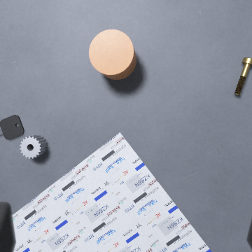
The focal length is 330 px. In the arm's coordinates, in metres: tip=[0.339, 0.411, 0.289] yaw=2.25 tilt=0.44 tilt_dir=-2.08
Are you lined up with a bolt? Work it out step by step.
Bolt: pixel (243, 73)
Spot straight below the gripper: (148, 142)
Offset right in the image: about 0.091 m
Offset up in the image: about 0.068 m
Image right, in the arm's axes = (cos(yaw), sin(yaw)) = (cos(2.25), sin(2.25)) = (-0.628, 0.778)
Image up, in the arm's axes = (-sin(yaw), cos(yaw)) = (-0.778, -0.628)
Move = offset right * image right + offset up * image up = 0.091 * (-0.628, 0.778) + 0.068 * (-0.778, -0.628) = (-0.110, 0.028) m
Target = tip + move = (0.339, 0.411) + (-0.110, 0.028) = (0.229, 0.439) m
Distance to move = sqrt((-0.110)^2 + 0.028^2) = 0.114 m
Lined up (within 0.02 m)? 0.114 >= 0.02, so no
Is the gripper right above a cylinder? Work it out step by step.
Cylinder: pixel (113, 54)
Spot straight below the gripper: (148, 142)
Offset right in the image: about -0.031 m
Offset up in the image: about 0.084 m
Image right, in the arm's axes = (cos(yaw), sin(yaw)) = (cos(2.25), sin(2.25)) = (-0.628, 0.778)
Image up, in the arm's axes = (-sin(yaw), cos(yaw)) = (-0.778, -0.628)
Move = offset right * image right + offset up * image up = -0.031 * (-0.628, 0.778) + 0.084 * (-0.778, -0.628) = (-0.046, -0.077) m
Target = tip + move = (0.339, 0.411) + (-0.046, -0.077) = (0.293, 0.334) m
Distance to move = sqrt((-0.046)^2 + (-0.077)^2) = 0.090 m
Lined up (within 0.02 m)? 0.090 >= 0.02, so no
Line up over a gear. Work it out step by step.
Gear: pixel (38, 146)
Spot straight below the gripper: (148, 142)
Offset right in the image: about -0.112 m
Offset up in the image: about -0.002 m
Image right, in the arm's axes = (cos(yaw), sin(yaw)) = (cos(2.25), sin(2.25)) = (-0.628, 0.778)
Image up, in the arm's axes = (-sin(yaw), cos(yaw)) = (-0.778, -0.628)
Move = offset right * image right + offset up * image up = -0.112 * (-0.628, 0.778) + (-0.002) * (-0.778, -0.628) = (0.072, -0.086) m
Target = tip + move = (0.339, 0.411) + (0.072, -0.086) = (0.411, 0.325) m
Distance to move = sqrt(0.072^2 + (-0.086)^2) = 0.112 m
Lined up already (within 0.02 m)? 0.112 >= 0.02, so no
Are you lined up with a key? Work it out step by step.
Key: pixel (8, 128)
Spot straight below the gripper: (148, 142)
Offset right in the image: about -0.153 m
Offset up in the image: about 0.016 m
Image right, in the arm's axes = (cos(yaw), sin(yaw)) = (cos(2.25), sin(2.25)) = (-0.628, 0.778)
Image up, in the arm's axes = (-sin(yaw), cos(yaw)) = (-0.778, -0.628)
Move = offset right * image right + offset up * image up = -0.153 * (-0.628, 0.778) + 0.016 * (-0.778, -0.628) = (0.084, -0.129) m
Target = tip + move = (0.339, 0.411) + (0.084, -0.129) = (0.423, 0.282) m
Distance to move = sqrt(0.084^2 + (-0.129)^2) = 0.154 m
Lined up (within 0.02 m)? 0.154 >= 0.02, so no
